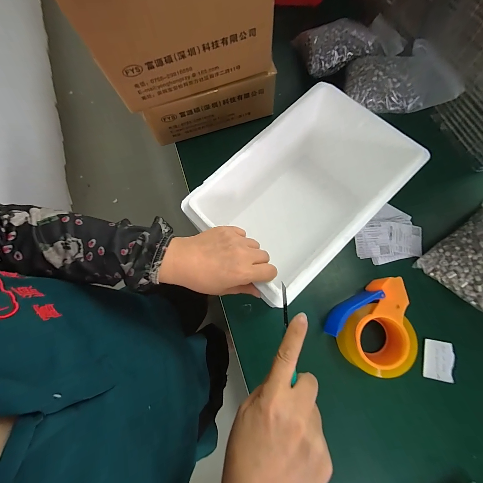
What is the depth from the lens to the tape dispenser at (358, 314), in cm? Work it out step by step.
Opposite edges: (381, 278), (381, 378)
Physical size across the view ≈ 16.0 cm
Size in pixels = 378 - 278 = 100 px
Focal length ≈ 240 px
Depth = focal length * physical size / size in pixels = 240 * 16.0 / 100 = 38.4 cm
